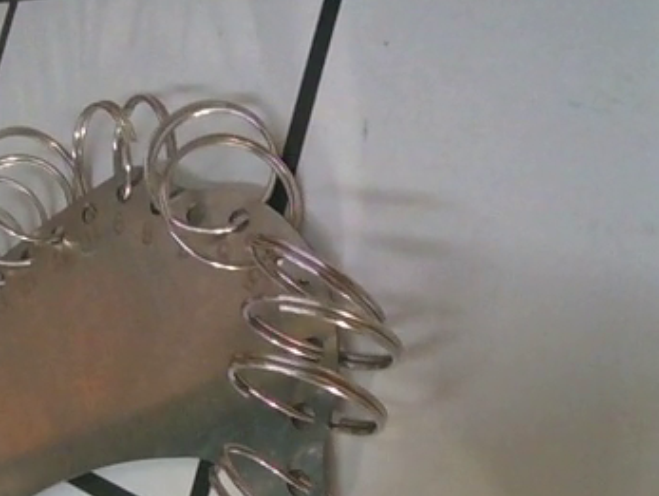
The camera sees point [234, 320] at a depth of 12.1 centimetres.
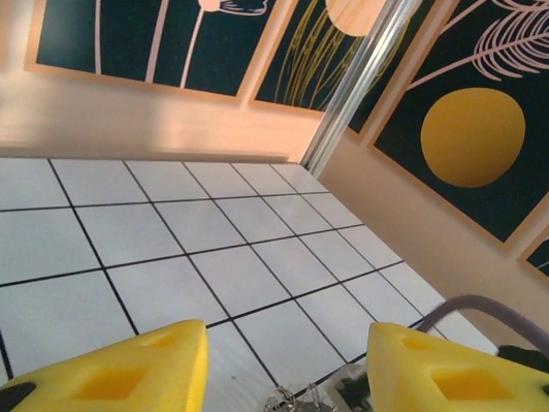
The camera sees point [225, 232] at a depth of 56.2 centimetres.
